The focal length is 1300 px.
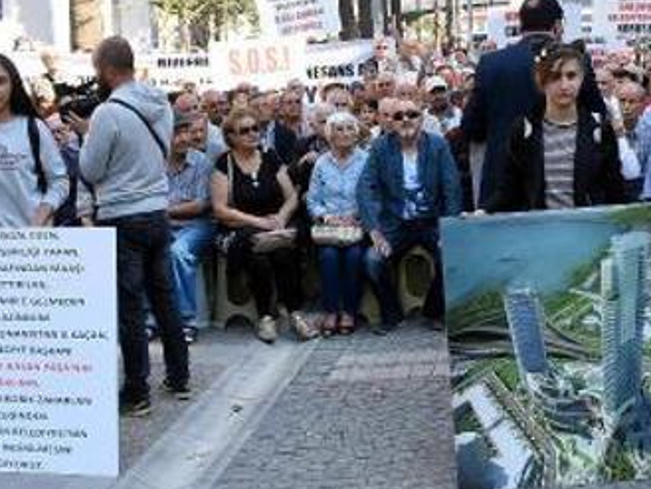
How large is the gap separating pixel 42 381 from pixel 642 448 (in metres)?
2.65

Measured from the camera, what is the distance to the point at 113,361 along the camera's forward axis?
579cm

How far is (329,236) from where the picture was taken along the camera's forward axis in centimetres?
916

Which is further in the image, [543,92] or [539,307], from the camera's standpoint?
[543,92]

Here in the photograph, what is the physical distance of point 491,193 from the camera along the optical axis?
21.4 feet

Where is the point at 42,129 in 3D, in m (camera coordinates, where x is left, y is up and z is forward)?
(1.48, 0.60, 6.92)

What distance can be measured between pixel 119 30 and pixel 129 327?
123 feet

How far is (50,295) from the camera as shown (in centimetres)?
589

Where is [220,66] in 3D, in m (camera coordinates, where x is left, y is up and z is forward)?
(1.23, 2.10, 15.40)

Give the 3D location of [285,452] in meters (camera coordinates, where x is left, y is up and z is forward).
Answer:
(0.19, -1.01, 6.44)

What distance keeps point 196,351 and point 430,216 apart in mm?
1866

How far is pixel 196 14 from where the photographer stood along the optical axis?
92.0ft

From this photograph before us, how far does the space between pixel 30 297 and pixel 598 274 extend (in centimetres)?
251

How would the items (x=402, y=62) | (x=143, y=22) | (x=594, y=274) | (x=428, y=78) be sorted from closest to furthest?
1. (x=594, y=274)
2. (x=428, y=78)
3. (x=402, y=62)
4. (x=143, y=22)

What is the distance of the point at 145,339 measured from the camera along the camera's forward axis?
711 cm

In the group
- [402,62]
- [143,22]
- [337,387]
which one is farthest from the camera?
[143,22]

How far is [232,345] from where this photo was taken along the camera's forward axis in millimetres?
9103

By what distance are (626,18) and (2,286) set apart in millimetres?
13212

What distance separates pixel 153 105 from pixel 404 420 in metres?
2.13

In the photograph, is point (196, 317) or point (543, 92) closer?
point (543, 92)

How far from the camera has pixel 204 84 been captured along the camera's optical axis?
51.9ft

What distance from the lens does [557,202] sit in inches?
250

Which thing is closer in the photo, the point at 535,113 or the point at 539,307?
the point at 539,307
